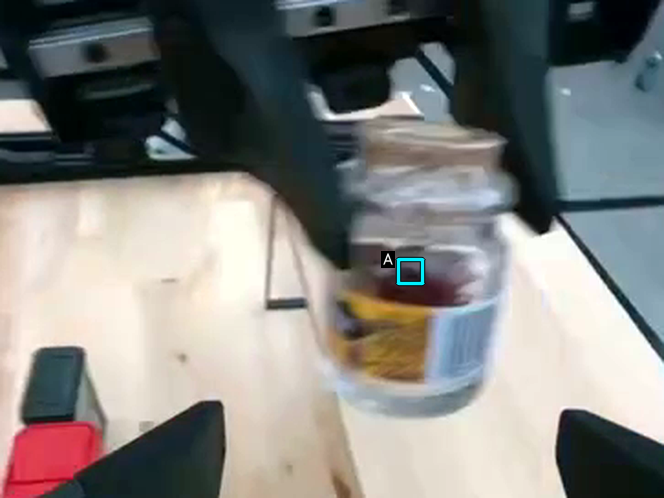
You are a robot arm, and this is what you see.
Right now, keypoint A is 3 centimetres from the gripper tips.
